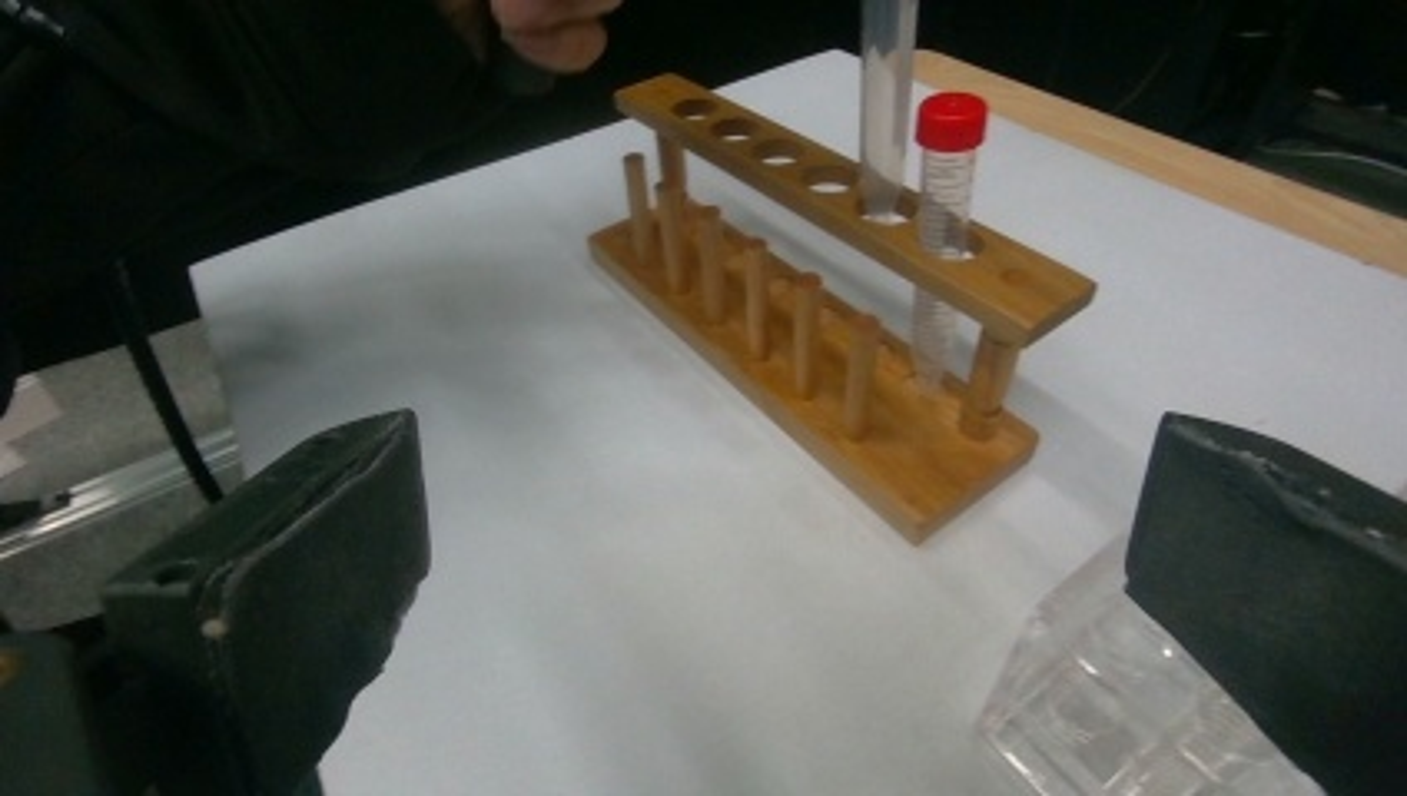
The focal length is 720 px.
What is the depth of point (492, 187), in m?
0.477
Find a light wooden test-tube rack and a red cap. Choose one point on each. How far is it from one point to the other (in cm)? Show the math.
Light wooden test-tube rack: pixel (920, 446), depth ≈ 27.5 cm
Red cap: pixel (950, 111), depth ≈ 21.6 cm
Gap across the image ≈ 10.5 cm
Depth gap = 27.5 - 21.6 = 5.9 cm
Distance = √(gap across the image² + depth gap²) = √(10.5² + 5.9²) = 12.0 cm
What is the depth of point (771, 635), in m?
0.241
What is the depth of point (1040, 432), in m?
0.296
